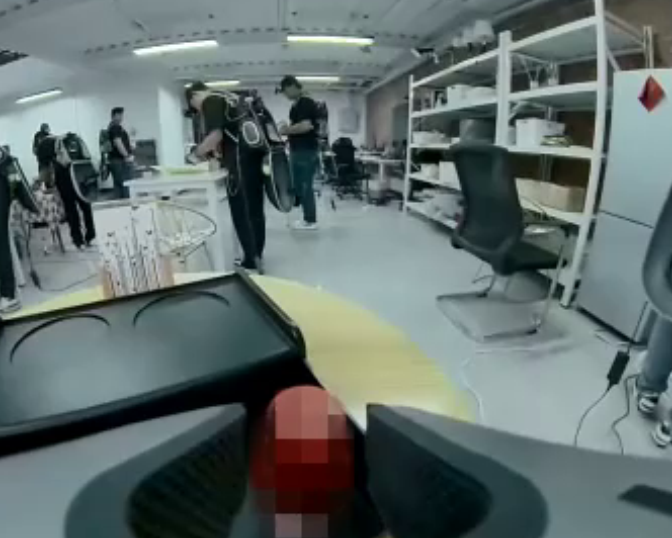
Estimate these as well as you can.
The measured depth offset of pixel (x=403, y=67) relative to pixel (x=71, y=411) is 4.31 metres.
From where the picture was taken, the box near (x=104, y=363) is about 0.17 metres away.
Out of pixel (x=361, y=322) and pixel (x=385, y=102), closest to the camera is pixel (x=361, y=322).
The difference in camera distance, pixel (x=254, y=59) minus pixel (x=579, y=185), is 2.23 metres.
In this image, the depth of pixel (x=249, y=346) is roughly 0.21 metres.
